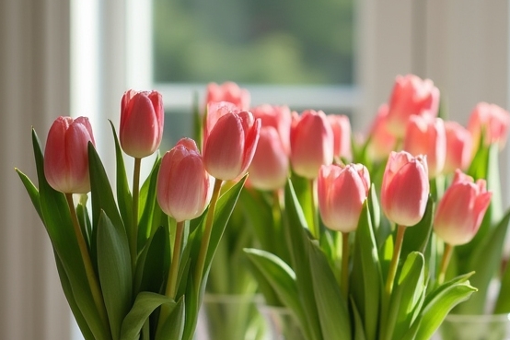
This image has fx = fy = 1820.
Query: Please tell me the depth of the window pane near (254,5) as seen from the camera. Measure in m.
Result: 3.37 m
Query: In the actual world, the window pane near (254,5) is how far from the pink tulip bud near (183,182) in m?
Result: 2.17 m
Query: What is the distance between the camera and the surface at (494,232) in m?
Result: 1.64 m
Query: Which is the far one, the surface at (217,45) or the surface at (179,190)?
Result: The surface at (217,45)
